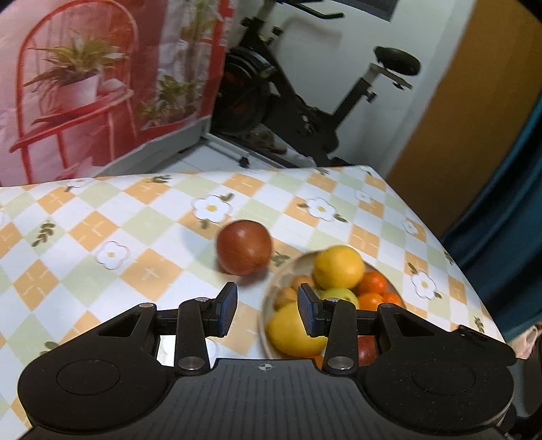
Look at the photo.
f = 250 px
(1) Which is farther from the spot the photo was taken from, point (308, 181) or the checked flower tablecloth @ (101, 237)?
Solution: point (308, 181)
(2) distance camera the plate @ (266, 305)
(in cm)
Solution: 25.2cm
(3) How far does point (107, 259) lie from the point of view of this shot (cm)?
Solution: 25.8cm
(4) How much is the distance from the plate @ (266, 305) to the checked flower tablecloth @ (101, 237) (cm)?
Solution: 22.2cm
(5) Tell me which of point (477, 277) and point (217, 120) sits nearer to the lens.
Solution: point (477, 277)
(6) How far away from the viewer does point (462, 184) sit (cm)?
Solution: 65.4cm
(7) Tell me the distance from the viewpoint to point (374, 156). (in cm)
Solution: 132.0cm
